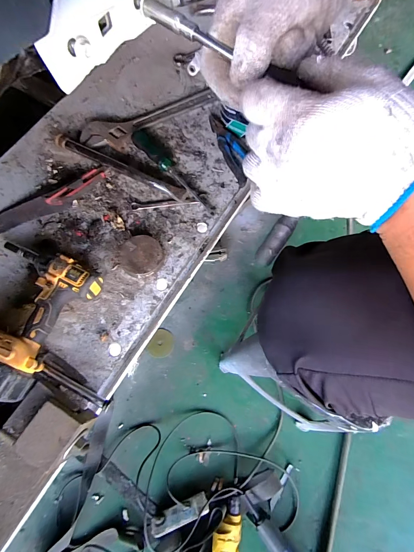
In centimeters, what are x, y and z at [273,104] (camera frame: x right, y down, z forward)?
(4.5, -11.8, 19.7)

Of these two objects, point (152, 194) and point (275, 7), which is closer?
point (275, 7)

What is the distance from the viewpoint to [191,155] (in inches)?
25.75

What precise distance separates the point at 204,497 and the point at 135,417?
1.031 feet

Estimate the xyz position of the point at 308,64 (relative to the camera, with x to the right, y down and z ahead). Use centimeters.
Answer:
(7.9, -16.6, 22.6)

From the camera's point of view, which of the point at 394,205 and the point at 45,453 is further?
the point at 45,453

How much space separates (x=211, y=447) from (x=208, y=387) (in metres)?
0.181

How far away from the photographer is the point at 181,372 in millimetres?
1005

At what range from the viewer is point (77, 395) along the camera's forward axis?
49.8cm

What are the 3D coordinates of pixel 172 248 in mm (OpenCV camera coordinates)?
(-69, -56, 585)

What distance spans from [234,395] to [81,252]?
69.6cm

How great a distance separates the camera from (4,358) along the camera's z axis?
427 mm

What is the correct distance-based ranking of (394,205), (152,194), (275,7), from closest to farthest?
(394,205) < (275,7) < (152,194)

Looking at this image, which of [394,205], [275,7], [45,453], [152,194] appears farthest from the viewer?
[152,194]

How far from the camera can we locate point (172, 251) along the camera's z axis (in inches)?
22.99

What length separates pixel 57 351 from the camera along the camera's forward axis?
1.704ft

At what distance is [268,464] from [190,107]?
105.1 cm

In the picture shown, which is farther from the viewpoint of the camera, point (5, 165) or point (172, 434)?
point (172, 434)

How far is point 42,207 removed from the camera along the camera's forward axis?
23.51 inches

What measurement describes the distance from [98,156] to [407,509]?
1.328 m

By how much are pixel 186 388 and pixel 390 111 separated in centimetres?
96.5

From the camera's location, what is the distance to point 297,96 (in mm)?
192

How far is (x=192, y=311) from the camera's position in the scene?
3.512 feet
